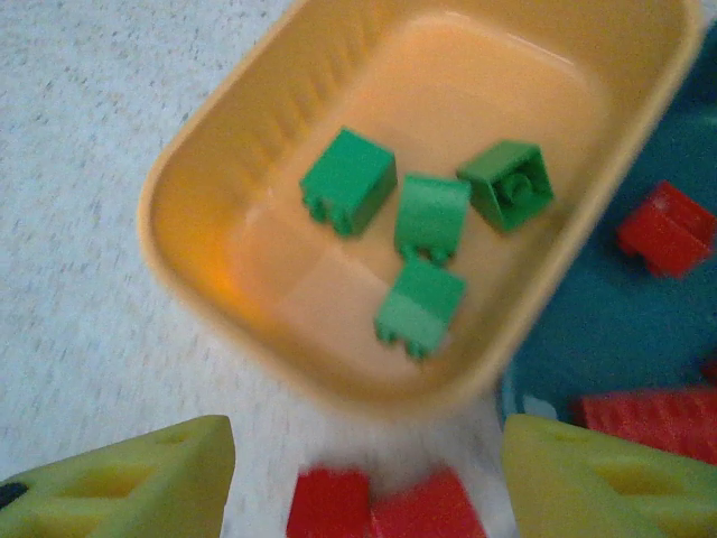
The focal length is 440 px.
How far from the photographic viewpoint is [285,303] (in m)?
0.228

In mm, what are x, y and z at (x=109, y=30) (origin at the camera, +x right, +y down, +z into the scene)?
(-173, -167, 299)

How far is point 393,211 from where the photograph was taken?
0.236m

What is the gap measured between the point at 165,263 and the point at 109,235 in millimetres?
106

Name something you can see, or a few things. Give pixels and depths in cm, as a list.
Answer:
- teal container (605, 325): 21.2 cm
- orange-yellow container (179, 224): 19.9 cm

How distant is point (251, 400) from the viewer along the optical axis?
0.724 feet

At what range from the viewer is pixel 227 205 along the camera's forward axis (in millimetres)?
232

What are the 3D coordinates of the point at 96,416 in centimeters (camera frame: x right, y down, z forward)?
(-13.6, 7.4, 22.5)

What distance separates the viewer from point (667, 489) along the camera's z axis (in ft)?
0.213

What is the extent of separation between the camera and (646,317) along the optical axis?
21.1cm

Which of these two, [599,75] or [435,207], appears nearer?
[435,207]

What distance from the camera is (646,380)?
0.667 ft

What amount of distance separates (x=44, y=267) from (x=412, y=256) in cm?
21.3

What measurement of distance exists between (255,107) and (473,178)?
0.369 ft

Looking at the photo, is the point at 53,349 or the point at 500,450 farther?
the point at 53,349

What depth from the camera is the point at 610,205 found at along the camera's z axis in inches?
8.96

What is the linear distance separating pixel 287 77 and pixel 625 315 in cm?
20.6

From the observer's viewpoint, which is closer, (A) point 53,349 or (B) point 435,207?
(B) point 435,207
